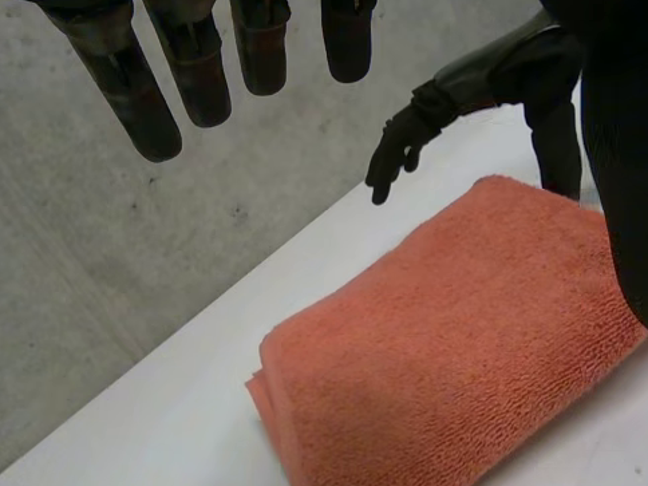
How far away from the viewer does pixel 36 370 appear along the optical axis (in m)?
0.576

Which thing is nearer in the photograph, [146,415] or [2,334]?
[146,415]

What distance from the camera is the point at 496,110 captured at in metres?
0.817

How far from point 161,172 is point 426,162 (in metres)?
0.359

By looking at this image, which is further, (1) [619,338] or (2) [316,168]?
(2) [316,168]

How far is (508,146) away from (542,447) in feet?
1.529

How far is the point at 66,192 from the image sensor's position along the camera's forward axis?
60.8 cm

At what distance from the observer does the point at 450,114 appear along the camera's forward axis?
1.155ft

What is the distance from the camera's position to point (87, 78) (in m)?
0.630

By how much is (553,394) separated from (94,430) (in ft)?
1.478

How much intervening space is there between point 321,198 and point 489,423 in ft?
2.025

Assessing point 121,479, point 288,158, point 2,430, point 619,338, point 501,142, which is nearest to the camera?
point 619,338

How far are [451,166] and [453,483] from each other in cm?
50.9

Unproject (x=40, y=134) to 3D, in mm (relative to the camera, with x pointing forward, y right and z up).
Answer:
(597, -304, 116)

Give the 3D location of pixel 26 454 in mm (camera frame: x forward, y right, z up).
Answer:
(558, -311, -222)

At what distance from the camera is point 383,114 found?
0.908 metres

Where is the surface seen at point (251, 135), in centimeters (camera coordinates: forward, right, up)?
(75.1, -10.0, 14.8)

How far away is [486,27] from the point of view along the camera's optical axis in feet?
3.613

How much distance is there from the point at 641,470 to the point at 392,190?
1.794 feet

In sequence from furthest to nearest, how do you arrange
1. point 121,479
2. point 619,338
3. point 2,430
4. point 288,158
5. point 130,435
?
point 288,158, point 2,430, point 130,435, point 121,479, point 619,338

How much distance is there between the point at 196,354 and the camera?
0.552m

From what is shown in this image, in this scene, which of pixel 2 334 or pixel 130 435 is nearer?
pixel 130 435

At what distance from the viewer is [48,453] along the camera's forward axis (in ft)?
1.724
